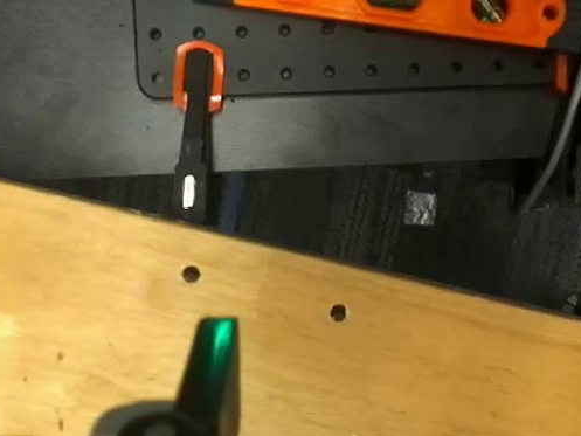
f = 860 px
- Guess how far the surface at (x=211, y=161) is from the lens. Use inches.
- Around 20.9 in
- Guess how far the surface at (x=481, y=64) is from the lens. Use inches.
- Around 20.4 in
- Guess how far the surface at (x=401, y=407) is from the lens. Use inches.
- Around 18.2 in
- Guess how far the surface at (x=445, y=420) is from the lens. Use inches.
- Around 18.2 in
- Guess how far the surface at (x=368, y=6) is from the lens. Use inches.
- Around 19.6 in
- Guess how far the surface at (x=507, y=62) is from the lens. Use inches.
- Around 20.4 in
